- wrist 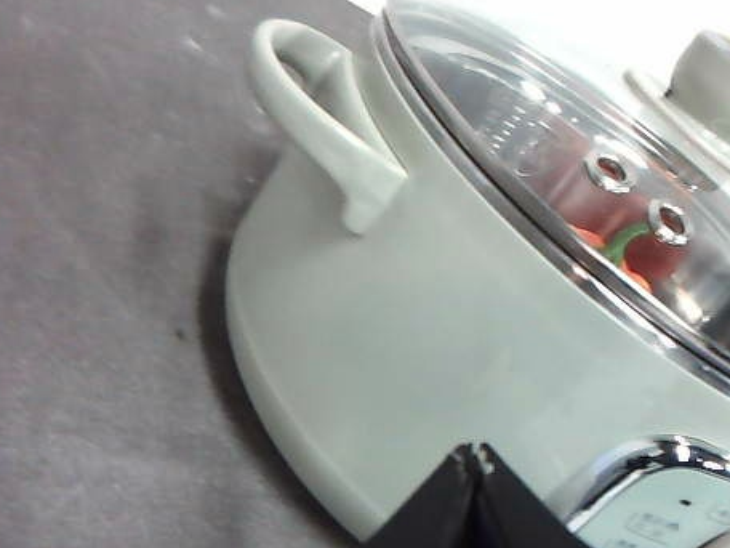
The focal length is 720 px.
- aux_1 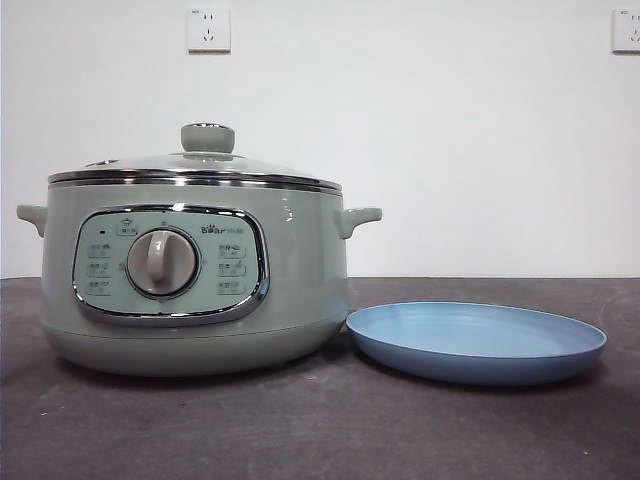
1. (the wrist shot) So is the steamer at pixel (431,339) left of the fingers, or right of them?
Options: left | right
left
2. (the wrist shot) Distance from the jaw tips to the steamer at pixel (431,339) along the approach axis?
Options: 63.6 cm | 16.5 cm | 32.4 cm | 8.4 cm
8.4 cm
